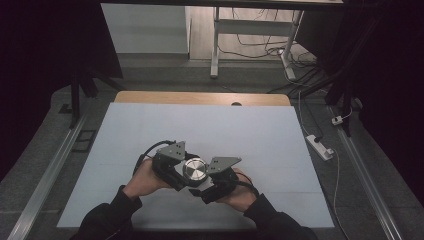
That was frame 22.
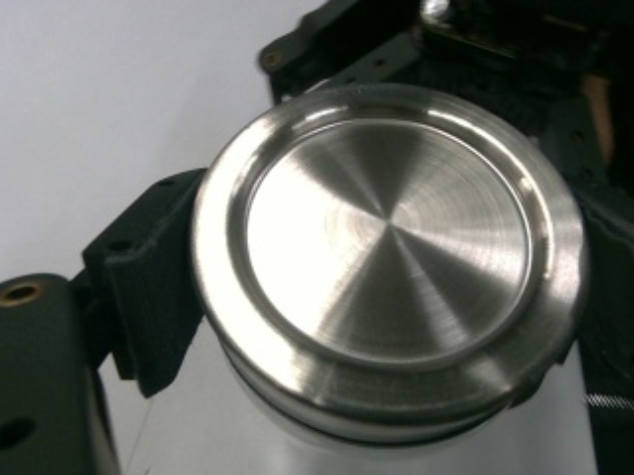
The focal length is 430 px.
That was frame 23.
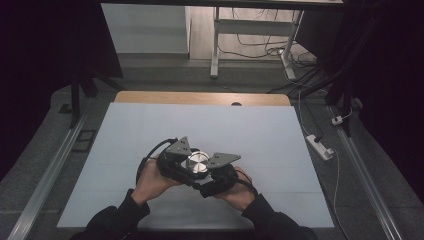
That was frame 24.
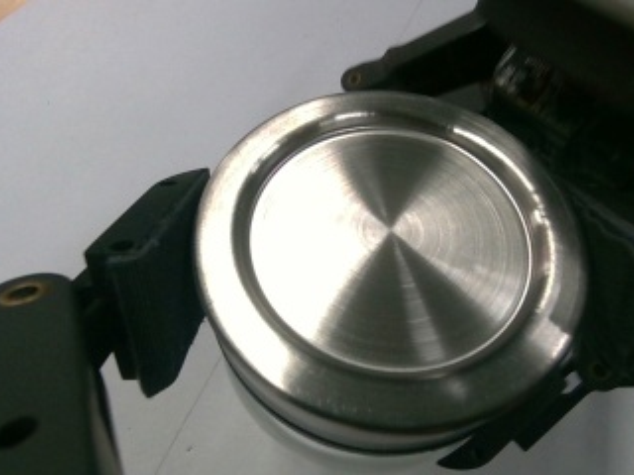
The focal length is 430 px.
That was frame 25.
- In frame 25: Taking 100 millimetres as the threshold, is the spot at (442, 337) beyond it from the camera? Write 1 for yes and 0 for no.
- 0
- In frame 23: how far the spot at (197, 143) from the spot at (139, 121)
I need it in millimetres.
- Roughly 44 millimetres
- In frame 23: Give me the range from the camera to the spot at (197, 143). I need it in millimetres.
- Roughly 281 millimetres
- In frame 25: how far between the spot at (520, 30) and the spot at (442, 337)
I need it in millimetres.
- Roughly 68 millimetres
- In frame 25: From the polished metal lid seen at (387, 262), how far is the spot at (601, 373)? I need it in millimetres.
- Roughly 47 millimetres
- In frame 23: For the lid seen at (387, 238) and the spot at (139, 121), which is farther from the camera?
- The spot at (139, 121)
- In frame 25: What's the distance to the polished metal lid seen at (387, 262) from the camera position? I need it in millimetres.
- Roughly 77 millimetres
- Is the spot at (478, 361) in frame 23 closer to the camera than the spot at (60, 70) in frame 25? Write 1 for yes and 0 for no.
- 1
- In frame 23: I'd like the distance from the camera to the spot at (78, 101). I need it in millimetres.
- Roughly 301 millimetres
